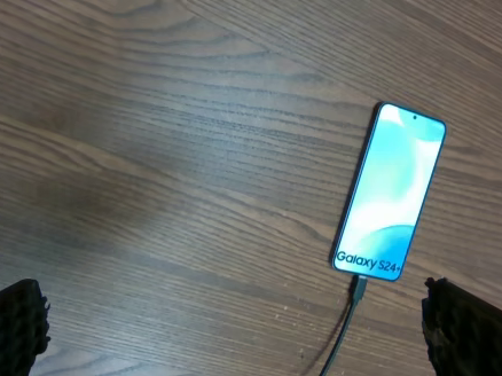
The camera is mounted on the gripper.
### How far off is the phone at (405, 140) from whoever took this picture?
13.2 inches.

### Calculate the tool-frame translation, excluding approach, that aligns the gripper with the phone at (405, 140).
Right: 6.5 inches and down: 2.0 inches.

